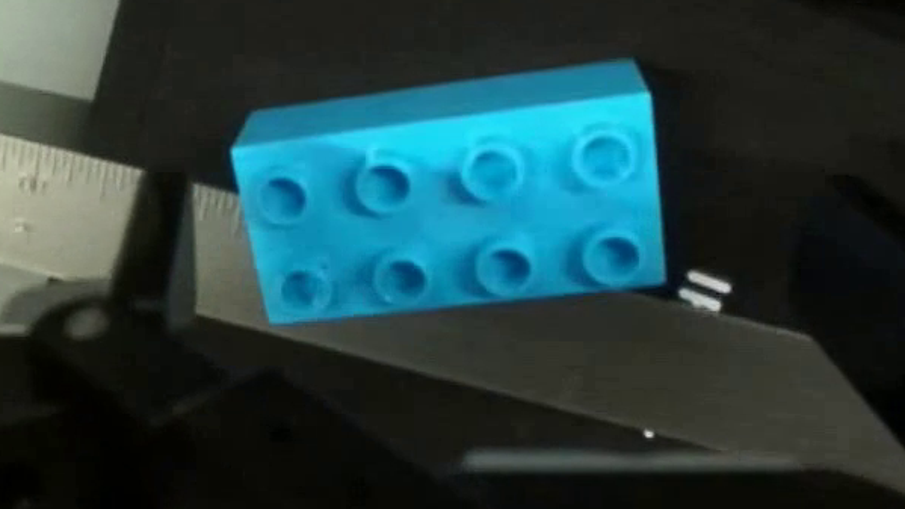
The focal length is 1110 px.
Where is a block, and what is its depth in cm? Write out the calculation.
Pixel: (444, 195)
Endpoints: (243, 214), (656, 171)
Size in pixels = √((656 - 243)² + (214 - 171)²) = 415 px
Actual size ≈ 7.8 cm
Depth = focal length · actual size / size in pixels = 1110 · 7.8 / 415 = 20.9 cm
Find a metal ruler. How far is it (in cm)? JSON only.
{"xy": [638, 361], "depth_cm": 24.6}
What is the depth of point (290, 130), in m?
0.217
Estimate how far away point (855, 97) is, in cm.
22.1
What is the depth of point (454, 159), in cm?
20.8
